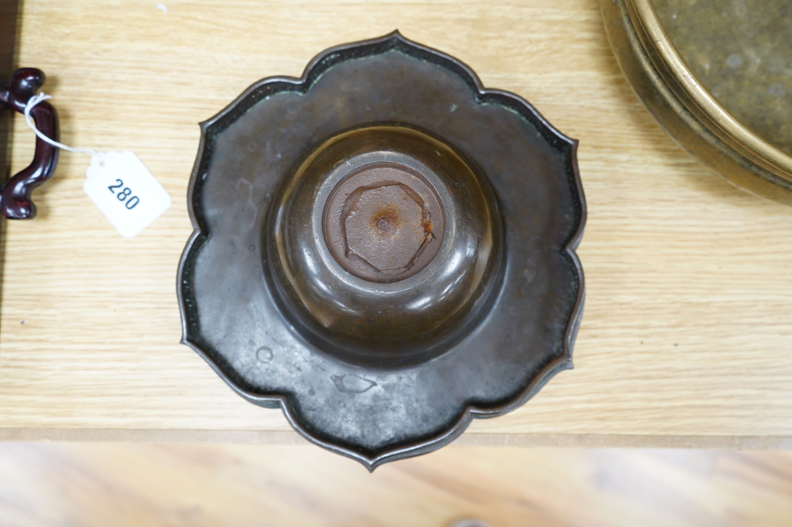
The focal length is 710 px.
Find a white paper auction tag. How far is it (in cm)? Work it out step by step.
Pixel: (125, 191)
Edges: (92, 155), (152, 220)
Apparent size = sqrt((152 - 92)^2 + (220 - 155)^2) = 88 px
Actual size: about 4.7 cm
Depth = focal length * actual size / apparent size = 710 * 4.7 / 88 = 37.9 cm
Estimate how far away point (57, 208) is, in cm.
37.7
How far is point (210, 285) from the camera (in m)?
0.33
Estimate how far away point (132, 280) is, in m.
0.37
